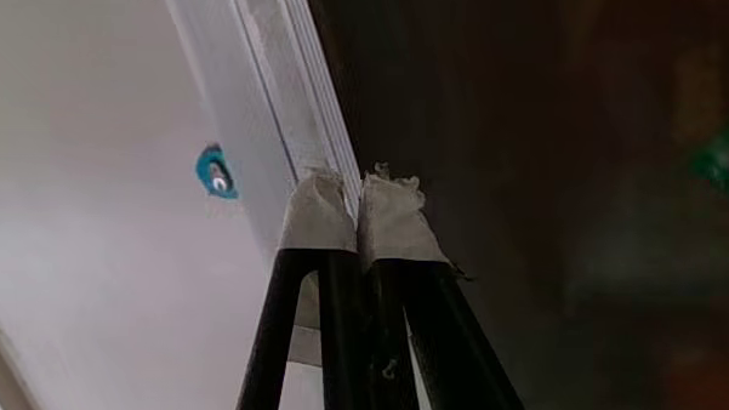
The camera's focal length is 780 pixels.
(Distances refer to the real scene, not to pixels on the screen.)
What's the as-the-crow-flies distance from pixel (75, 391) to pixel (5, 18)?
Straight line: 458 mm.
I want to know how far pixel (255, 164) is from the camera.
Pixel (255, 164) sits about 401 mm away.
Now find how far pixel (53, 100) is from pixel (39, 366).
Around 376 mm, point to point.
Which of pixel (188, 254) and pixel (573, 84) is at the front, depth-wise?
Pixel (573, 84), it seems.
